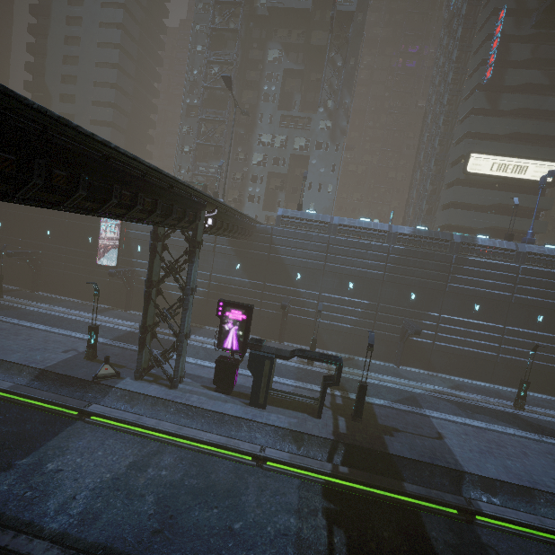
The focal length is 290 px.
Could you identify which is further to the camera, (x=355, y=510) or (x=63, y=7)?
(x=63, y=7)

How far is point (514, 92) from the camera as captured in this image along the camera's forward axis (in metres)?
37.2

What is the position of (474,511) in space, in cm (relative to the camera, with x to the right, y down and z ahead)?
(904, 1073, 1335)

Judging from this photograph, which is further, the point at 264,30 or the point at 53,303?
the point at 264,30

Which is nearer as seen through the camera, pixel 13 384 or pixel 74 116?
pixel 13 384

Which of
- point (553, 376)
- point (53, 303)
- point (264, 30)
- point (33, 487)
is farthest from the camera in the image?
point (264, 30)

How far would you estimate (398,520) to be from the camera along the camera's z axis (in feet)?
42.5

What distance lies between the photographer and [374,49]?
6493cm

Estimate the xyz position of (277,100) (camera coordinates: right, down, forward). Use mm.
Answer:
(-87, -26564, 42612)

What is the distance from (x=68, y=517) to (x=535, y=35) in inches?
2421

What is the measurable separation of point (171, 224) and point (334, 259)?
60.5ft

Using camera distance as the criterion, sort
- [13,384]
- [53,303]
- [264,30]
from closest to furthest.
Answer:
1. [13,384]
2. [53,303]
3. [264,30]

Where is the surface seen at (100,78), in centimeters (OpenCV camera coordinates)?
(-2872, -3223, 4605)

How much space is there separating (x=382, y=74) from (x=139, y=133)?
174 ft

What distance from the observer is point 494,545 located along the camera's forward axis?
41.1 feet

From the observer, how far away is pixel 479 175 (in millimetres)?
37117

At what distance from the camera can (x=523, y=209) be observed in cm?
3827

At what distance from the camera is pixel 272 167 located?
4359 centimetres

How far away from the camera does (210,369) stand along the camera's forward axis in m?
22.0

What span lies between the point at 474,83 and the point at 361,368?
130 feet

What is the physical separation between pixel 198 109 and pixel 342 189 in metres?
36.3

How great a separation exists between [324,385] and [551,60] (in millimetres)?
49265

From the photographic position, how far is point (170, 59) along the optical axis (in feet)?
252
